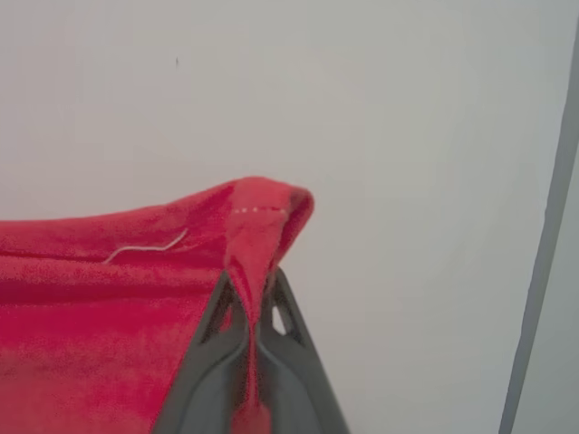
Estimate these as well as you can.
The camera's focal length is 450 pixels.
Operator: How do the surface at 458,40 and the surface at 371,377 compare, which is closer to the camera?
Robot: When the surface at 458,40 and the surface at 371,377 are compared by distance to the camera, the closer is the surface at 458,40.
Operator: Find the distance between the surface at 452,29 and the surface at 313,68.
Robot: The surface at 313,68 lies at a distance from the surface at 452,29 of about 111 millimeters.
Operator: Could you estimate how far the surface at 506,4 is from the camera?
Robot: As far as I can tell, the surface at 506,4 is 359 millimeters from the camera.
Operator: From the camera, how far is the surface at 290,79?
Robot: The depth of the surface at 290,79 is 367 millimeters.
Operator: the depth at the surface at 452,29?
Robot: In camera coordinates, the surface at 452,29 has a depth of 361 millimeters.
Operator: Tell me the distance from the camera to the surface at 313,68.
Robot: The distance between the lens and the surface at 313,68 is 365 millimeters.
Operator: Are the camera and the surface at 214,18 less than 700 millimeters apart?
Robot: yes
